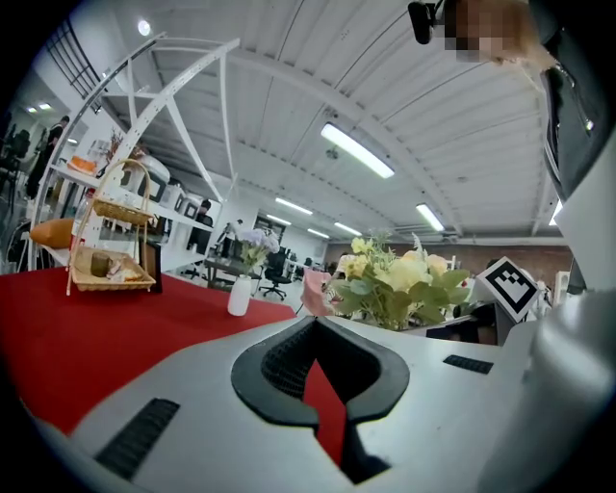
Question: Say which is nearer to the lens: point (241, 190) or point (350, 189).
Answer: Point (350, 189)

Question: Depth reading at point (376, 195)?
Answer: Around 3.23 meters

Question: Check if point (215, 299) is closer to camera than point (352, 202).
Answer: Yes

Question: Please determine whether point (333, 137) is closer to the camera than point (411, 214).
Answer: Yes

